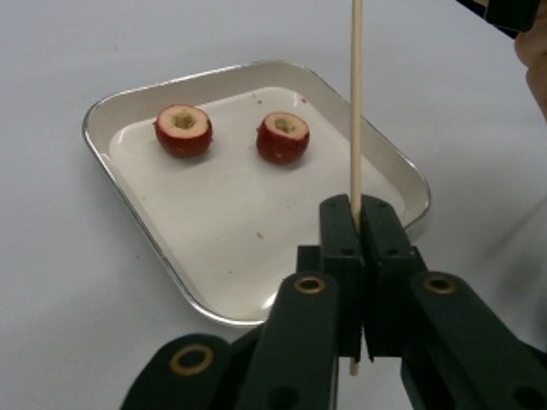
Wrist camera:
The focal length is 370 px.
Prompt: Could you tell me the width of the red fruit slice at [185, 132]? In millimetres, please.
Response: I'd estimate 27 mm.

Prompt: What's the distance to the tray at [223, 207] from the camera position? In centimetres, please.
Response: 19 cm.

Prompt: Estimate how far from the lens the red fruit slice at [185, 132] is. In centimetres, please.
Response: The red fruit slice at [185, 132] sits about 19 cm away.

